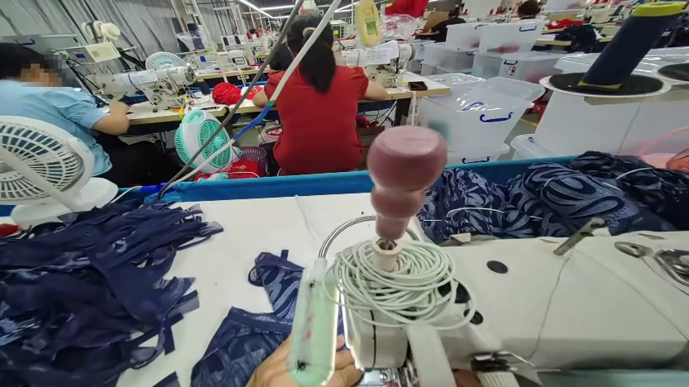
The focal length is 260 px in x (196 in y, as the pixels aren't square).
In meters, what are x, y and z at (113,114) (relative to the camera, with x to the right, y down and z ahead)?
(-0.938, -0.424, 0.912)

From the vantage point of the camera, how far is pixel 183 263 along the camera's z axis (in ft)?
1.33

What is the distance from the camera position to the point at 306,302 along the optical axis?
179mm

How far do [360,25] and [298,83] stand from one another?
673mm

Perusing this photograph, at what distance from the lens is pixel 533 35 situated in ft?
8.95

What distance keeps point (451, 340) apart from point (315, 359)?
76mm

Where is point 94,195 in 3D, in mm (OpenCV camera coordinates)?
(-554, 9, 510)

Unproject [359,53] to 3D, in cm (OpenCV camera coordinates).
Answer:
(7.2, -88.3, 118.9)

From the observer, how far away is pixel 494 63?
295.4cm

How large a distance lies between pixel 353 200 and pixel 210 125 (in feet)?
2.92

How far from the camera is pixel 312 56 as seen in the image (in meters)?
0.81

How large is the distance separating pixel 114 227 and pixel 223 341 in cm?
32.7

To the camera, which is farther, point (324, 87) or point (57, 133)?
point (324, 87)

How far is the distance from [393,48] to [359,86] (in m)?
0.49

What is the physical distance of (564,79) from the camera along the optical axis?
1.300 ft

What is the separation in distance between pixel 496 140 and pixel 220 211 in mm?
1610

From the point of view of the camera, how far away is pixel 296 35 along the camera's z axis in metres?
0.81

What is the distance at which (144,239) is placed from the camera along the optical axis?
40.6 cm

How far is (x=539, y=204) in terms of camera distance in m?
0.41
